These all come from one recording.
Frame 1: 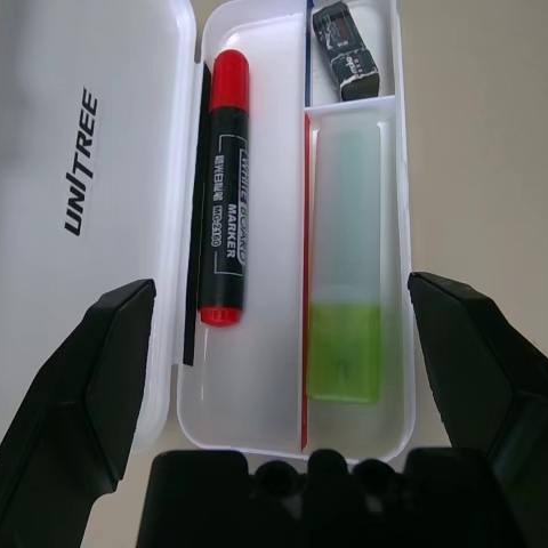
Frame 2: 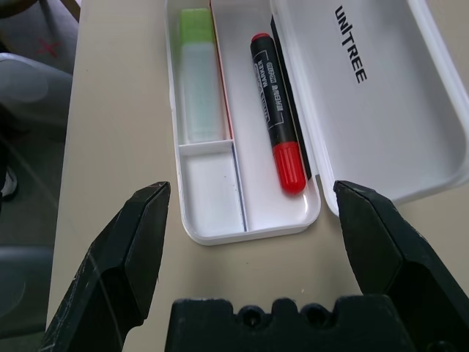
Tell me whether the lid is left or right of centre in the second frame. Right.
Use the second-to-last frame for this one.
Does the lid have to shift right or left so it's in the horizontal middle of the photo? Right.
